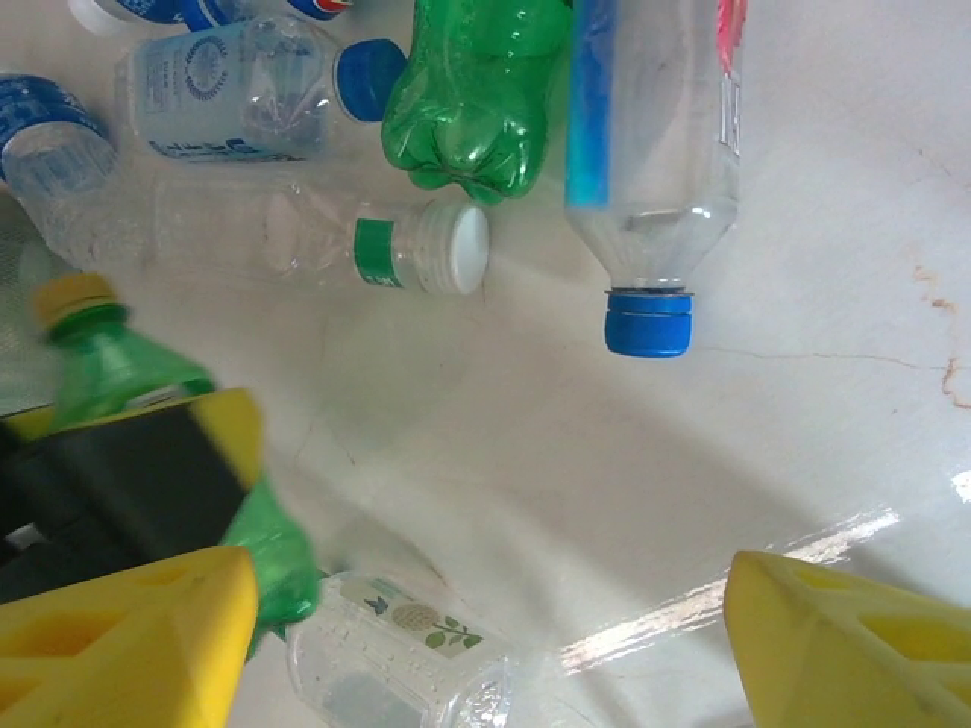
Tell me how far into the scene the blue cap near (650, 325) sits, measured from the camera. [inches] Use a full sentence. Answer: Looking through the camera, the blue cap near (650, 325) is about 8.0 inches away.
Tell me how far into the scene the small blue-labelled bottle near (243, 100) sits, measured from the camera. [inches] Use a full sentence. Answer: Looking through the camera, the small blue-labelled bottle near (243, 100) is about 10.4 inches away.
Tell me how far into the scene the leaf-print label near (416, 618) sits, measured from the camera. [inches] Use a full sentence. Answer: Looking through the camera, the leaf-print label near (416, 618) is about 10.9 inches away.
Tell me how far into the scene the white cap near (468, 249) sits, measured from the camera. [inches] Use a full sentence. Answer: Looking through the camera, the white cap near (468, 249) is about 9.9 inches away.
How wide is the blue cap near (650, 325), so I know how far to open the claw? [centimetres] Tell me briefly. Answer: The blue cap near (650, 325) measures 2.9 centimetres across.
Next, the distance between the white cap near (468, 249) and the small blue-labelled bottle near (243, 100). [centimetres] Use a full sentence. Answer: distance from the white cap near (468, 249) to the small blue-labelled bottle near (243, 100) is roughly 12.2 centimetres
